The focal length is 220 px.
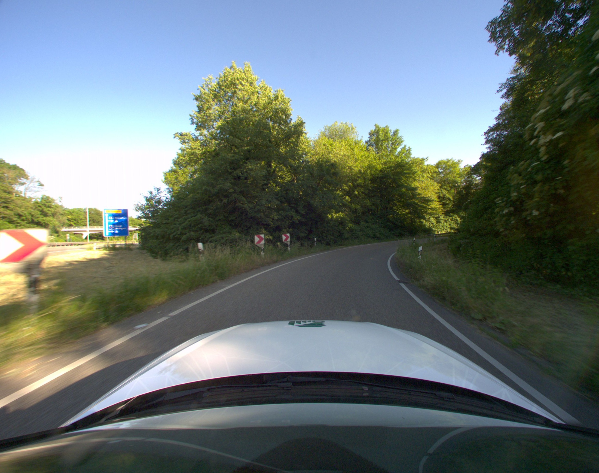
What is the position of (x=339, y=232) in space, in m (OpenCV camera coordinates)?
(4.46, -0.34, 28.00)

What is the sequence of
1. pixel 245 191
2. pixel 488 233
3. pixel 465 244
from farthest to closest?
1. pixel 245 191
2. pixel 465 244
3. pixel 488 233

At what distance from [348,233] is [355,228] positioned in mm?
1281

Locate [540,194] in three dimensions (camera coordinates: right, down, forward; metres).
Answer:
(6.68, -1.14, 6.32)

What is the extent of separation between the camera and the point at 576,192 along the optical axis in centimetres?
600

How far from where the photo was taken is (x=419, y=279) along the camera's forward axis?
20.7ft

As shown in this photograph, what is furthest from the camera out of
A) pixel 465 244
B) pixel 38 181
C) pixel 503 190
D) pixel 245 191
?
pixel 38 181

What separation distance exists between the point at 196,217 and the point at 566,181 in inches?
759

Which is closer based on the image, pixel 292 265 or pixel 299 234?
pixel 292 265

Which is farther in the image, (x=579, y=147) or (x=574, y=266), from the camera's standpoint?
(x=574, y=266)

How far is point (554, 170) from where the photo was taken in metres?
6.33

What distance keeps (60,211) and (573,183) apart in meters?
118

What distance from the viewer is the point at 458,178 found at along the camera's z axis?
200 feet

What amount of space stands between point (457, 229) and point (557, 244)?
14599 mm

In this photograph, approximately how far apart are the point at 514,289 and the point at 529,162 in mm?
3875

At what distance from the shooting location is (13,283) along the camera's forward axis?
8685 mm

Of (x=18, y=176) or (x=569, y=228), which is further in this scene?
(x=18, y=176)

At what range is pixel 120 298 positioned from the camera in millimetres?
4248

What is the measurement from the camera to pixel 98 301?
386 cm

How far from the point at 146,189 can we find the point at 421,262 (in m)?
30.0

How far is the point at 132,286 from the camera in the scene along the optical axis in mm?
4409

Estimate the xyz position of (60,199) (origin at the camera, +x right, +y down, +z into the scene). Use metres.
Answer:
(-84.89, -12.19, 78.35)

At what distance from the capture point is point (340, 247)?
75.8 ft
